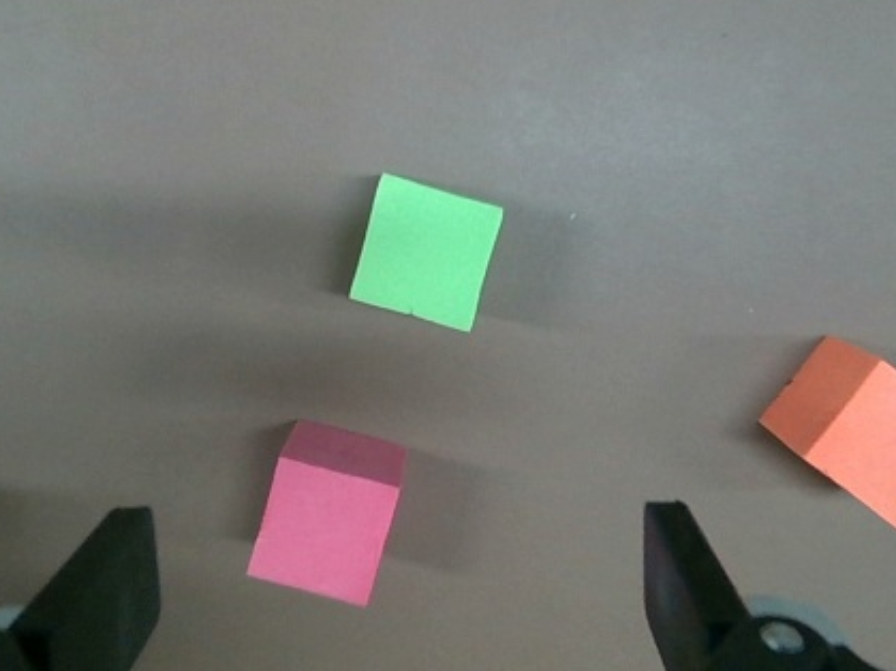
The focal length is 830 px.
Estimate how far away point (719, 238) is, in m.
0.435
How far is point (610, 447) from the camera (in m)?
0.441
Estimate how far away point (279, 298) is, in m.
0.439
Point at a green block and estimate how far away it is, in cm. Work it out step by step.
Location: (430, 240)
Endpoints: (366, 236), (486, 269)
Apparent span = √((486 - 366)² + (269 - 236)²) = 124 px
True span ≈ 5.6 cm
Depth = focal length × true span / apparent span = 830 × 5.6 / 124 = 37.5 cm
